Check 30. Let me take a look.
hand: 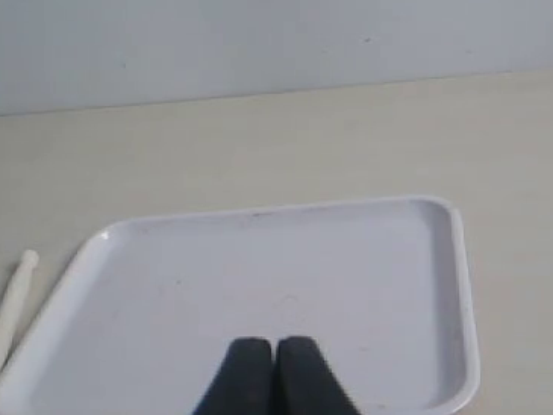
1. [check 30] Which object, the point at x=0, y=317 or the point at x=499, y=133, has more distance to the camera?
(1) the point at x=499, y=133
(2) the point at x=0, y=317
1
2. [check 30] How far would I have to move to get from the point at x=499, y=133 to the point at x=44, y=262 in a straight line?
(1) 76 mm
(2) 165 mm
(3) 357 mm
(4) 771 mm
3
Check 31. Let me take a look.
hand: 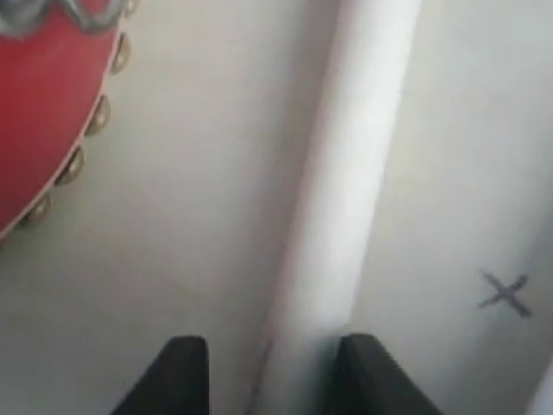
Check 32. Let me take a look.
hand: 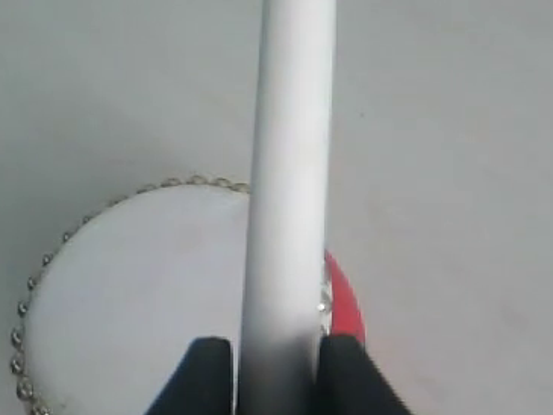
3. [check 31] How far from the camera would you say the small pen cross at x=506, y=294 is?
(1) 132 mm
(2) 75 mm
1
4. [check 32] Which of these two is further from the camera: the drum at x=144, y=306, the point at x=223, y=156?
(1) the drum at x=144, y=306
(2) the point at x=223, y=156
2
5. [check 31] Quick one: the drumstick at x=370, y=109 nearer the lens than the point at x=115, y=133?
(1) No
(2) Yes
2
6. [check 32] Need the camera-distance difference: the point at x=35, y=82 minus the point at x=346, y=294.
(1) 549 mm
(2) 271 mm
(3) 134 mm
2
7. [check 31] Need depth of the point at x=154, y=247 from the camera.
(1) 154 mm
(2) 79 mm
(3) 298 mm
1
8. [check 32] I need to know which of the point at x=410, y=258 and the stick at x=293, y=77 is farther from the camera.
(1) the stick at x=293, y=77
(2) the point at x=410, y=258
2
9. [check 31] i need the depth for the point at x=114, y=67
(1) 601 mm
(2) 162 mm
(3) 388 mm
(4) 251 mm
2
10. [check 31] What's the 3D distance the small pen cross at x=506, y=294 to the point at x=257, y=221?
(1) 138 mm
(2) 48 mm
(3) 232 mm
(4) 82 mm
2
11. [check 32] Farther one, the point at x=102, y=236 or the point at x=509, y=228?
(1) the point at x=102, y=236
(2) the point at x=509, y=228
2
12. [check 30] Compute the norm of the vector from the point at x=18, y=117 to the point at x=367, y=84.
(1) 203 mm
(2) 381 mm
2
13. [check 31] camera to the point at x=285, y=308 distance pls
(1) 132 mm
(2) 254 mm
1
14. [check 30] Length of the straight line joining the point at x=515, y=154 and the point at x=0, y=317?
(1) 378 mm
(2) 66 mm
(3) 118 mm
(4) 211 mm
1
